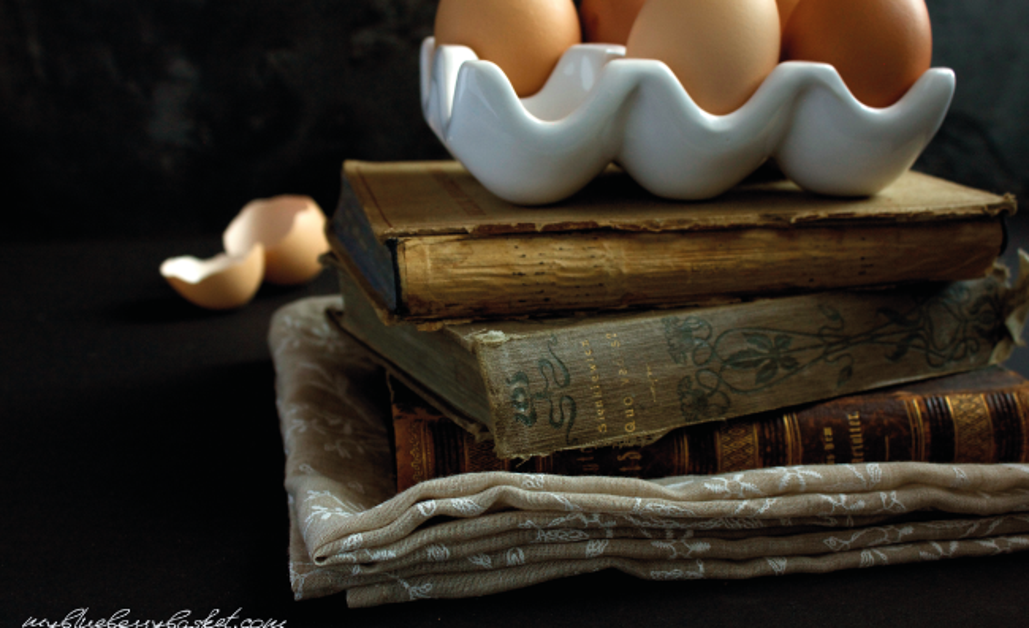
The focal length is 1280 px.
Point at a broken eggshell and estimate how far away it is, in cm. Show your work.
Position in the image: (217, 279)
Edge pixels: (168, 280), (263, 276)
Size in the image = √((263 − 168)² + (280 − 276)²) = 95 px
True size ≈ 3.9 cm
Depth = focal length × true size ÷ size in the image = 1280 × 3.9 ÷ 95 = 52.5 cm
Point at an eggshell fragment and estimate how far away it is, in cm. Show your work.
Position in the image: (280, 236)
Edge pixels: (233, 220), (326, 250)
Size in the image = √((326 − 233)² + (250 − 220)²) = 98 px
True size ≈ 4.4 cm
Depth = focal length × true size ÷ size in the image = 1280 × 4.4 ÷ 98 = 57.5 cm
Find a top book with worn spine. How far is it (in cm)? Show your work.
Position in the image: (643, 242)
Edge pixels: (334, 247), (1004, 238)
Size in the image = √((1004 − 334)² + (247 − 238)²) = 670 px
True size ≈ 19.1 cm
Depth = focal length × true size ÷ size in the image = 1280 × 19.1 ÷ 670 = 36.5 cm
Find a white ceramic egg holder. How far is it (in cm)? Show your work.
Position in the image: (668, 128)
Edge pixels: (426, 119), (934, 133)
Size in the image = √((934 − 426)² + (133 − 119)²) = 508 px
True size ≈ 14.3 cm
Depth = focal length × true size ÷ size in the image = 1280 × 14.3 ÷ 508 = 36.0 cm
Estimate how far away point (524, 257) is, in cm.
35.2
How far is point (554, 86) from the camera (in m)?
0.388
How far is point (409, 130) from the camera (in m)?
0.673
